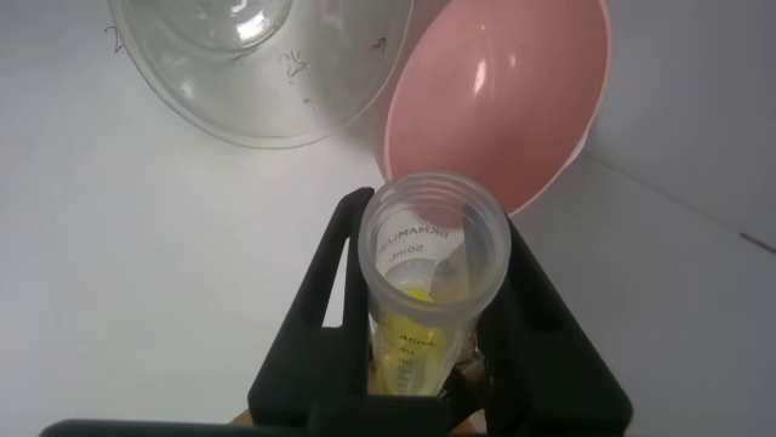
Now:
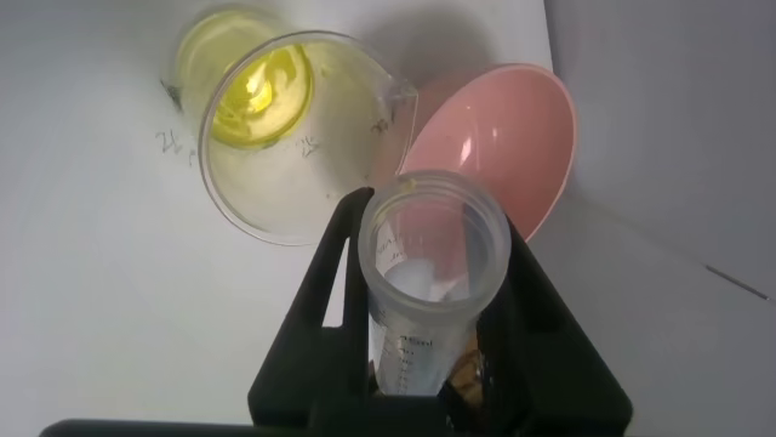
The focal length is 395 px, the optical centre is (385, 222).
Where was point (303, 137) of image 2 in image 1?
[288, 52]
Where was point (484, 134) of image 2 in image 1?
[500, 61]
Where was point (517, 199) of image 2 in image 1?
[533, 142]
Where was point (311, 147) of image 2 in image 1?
[297, 65]
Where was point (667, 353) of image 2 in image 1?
[685, 324]
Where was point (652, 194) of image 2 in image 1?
[688, 146]
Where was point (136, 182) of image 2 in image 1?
[85, 89]
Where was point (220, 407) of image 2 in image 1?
[199, 358]
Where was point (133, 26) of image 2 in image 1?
out of view
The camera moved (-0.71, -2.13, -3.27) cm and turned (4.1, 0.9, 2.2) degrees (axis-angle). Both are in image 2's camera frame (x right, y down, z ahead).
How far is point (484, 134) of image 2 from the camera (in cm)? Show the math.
In image 1: (500, 61)
Lens distortion: small
With the camera's turn undone = (500, 61) rotated by (-4.1, -0.9, -2.2) degrees = (485, 90)
Disparity in y = 90 - 134 = -44 px
Pixels from centre = 90 - 222 = -132 px
Depth = (focal length · move down - pixels from centre · move ahead) / disparity = (395 · (-2.13) - (-132) · (-3.27)) / (-44) = (-841.35 - 431.64) / (-44) = -1272.99 / (-44) = 28.9 cm
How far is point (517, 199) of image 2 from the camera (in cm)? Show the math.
In image 1: (533, 142)
Lens distortion: small
With the camera's turn undone = (533, 142) rotated by (-4.1, -0.9, -2.2) degrees = (522, 166)
Disparity in y = 166 - 199 = -33 px
Pixels from centre = 166 - 222 = -56 px
Depth = (focal length · move down - pixels from centre · move ahead) / disparity = (395 · (-2.13) - (-56) · (-3.27)) / (-33) = (-841.35 - 183.12) / (-33) = -1024.47 / (-33) = 31.0 cm
